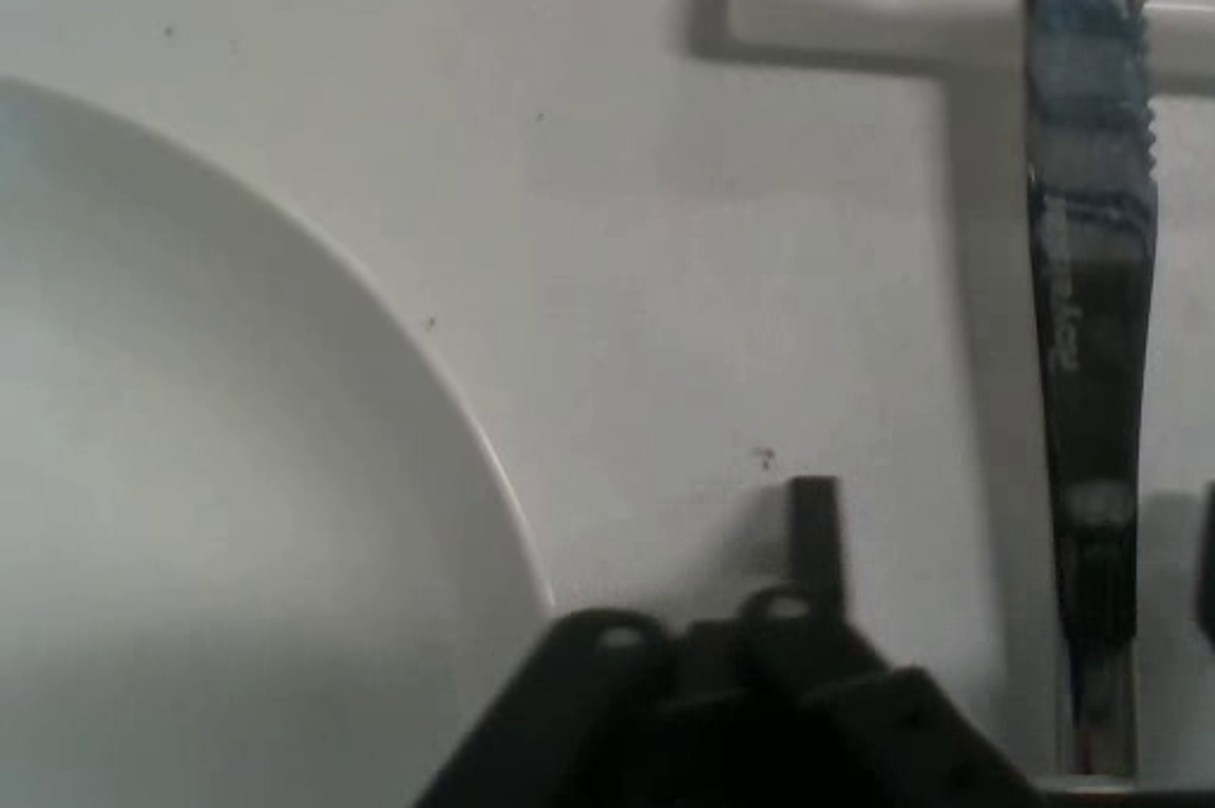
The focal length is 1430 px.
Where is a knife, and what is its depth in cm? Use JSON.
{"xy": [1085, 27], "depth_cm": 18.9}
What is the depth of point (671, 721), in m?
0.127
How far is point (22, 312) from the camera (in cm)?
18.4
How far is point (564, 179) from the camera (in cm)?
20.0
